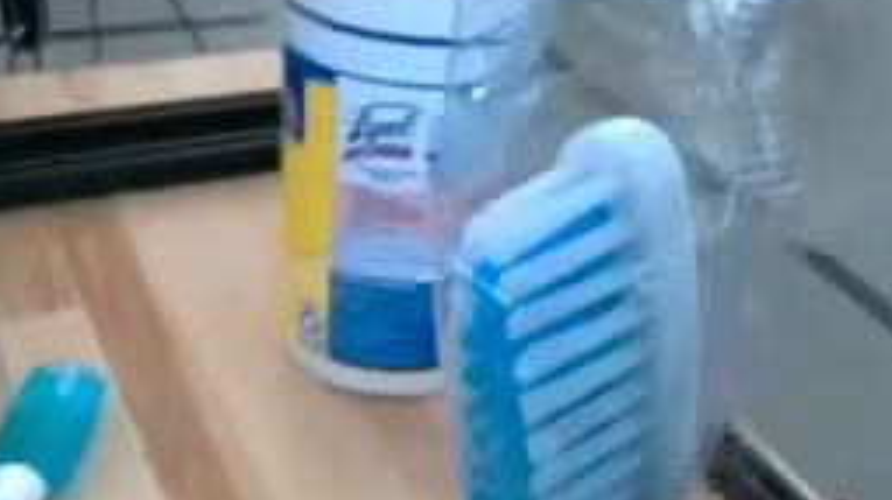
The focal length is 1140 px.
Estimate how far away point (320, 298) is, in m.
0.521
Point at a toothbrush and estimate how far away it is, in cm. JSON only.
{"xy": [578, 250], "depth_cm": 7.8}
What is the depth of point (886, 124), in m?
3.062
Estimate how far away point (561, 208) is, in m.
0.078
